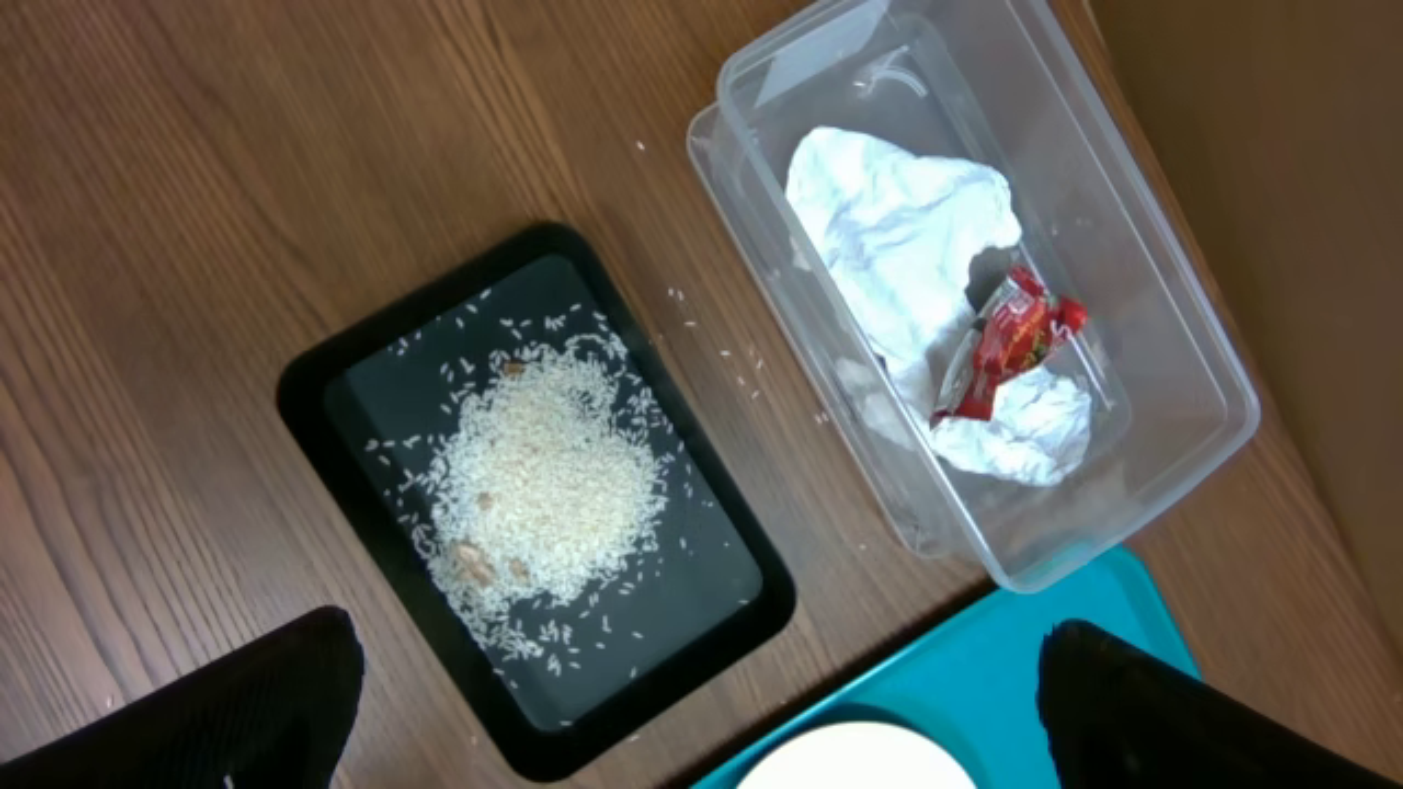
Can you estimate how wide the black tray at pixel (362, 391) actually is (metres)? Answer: 0.200 m
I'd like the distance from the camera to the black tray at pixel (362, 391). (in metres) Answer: 0.408 m
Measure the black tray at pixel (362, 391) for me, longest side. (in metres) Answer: 0.290 m
